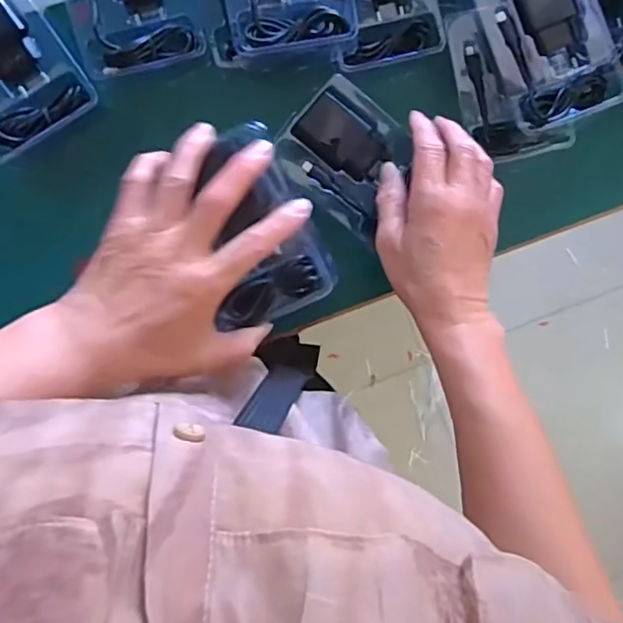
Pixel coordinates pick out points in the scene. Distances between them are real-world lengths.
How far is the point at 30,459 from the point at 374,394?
1.116 m

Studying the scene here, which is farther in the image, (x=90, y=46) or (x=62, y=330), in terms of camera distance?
(x=90, y=46)

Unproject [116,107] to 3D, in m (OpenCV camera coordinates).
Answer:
(-0.150, -0.159, 0.441)

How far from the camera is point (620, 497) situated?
1.386 m

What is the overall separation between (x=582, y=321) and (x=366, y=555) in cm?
125.1

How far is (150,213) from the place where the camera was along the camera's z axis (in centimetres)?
34.9

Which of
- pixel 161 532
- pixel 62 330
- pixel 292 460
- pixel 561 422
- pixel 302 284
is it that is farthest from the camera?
pixel 561 422

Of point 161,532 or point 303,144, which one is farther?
point 303,144

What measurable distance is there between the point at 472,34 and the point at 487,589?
0.374 m

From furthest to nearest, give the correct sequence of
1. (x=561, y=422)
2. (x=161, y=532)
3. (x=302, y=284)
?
(x=561, y=422) → (x=302, y=284) → (x=161, y=532)

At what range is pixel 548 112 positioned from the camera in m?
0.401

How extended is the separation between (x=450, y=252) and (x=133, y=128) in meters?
0.269

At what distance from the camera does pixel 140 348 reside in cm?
34.6

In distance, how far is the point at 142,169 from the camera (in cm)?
35.4

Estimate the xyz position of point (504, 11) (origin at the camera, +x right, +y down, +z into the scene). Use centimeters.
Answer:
(14.1, -21.8, 38.5)

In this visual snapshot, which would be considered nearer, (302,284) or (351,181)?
(302,284)

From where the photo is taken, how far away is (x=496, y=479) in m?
0.368

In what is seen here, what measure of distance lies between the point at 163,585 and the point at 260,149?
247mm

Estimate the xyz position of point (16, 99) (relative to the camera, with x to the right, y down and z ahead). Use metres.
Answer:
(-0.212, -0.155, 0.417)

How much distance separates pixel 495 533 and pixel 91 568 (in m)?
0.271

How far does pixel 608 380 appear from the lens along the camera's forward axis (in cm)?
132.2

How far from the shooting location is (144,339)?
0.345m

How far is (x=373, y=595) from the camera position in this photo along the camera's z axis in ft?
0.609
